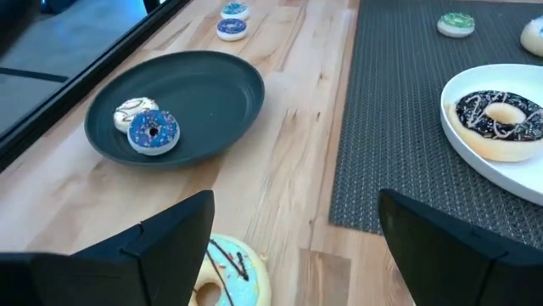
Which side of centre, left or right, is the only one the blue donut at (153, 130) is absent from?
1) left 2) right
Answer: 2)
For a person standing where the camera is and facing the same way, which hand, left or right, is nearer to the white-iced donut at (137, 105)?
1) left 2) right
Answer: 1)
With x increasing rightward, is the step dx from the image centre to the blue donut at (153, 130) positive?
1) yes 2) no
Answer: 2)
